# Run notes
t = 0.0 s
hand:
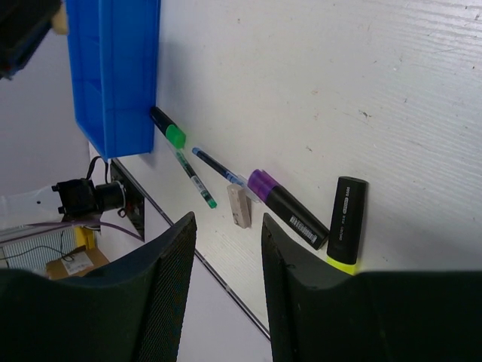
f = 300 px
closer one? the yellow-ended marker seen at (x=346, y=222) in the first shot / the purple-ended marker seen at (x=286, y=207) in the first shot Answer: the yellow-ended marker
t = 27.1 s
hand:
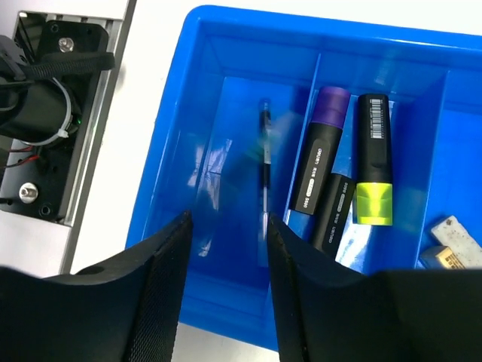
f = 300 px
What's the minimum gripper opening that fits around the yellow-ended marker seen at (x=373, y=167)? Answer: 0.025 m
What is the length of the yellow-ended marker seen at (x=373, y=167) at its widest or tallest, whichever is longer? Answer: 0.104 m
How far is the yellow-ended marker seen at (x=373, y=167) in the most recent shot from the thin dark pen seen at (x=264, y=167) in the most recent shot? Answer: 0.087 m
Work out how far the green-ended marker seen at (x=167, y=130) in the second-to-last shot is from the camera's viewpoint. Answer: 0.456 m
